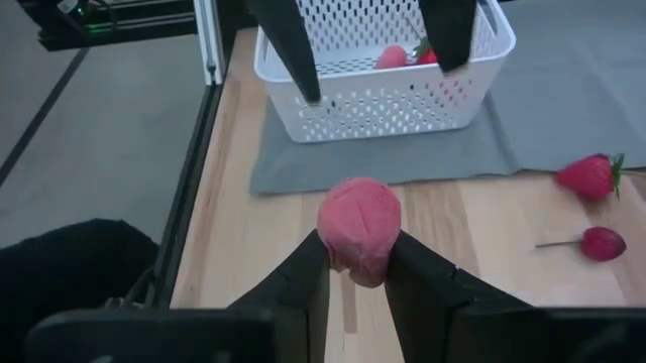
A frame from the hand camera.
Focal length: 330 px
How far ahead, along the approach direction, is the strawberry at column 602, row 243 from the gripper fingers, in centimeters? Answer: 9.5 cm along the approach axis.
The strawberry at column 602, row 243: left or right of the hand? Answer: Right!
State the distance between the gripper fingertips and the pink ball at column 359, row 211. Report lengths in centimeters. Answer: Roughly 2.2 cm.
